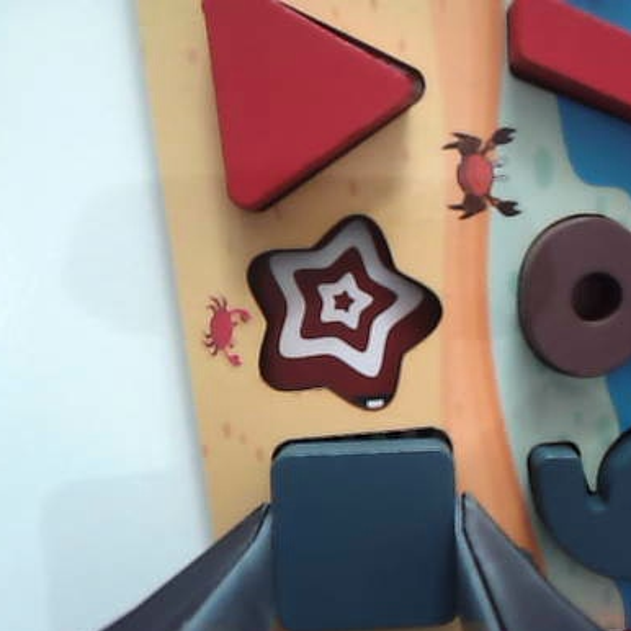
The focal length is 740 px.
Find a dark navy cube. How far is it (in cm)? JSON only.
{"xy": [362, 510], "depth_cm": 12.8}
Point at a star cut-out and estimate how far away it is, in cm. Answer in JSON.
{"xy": [319, 344], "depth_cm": 13.9}
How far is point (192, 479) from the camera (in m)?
0.139
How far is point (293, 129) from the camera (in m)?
0.122
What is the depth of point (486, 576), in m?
0.105
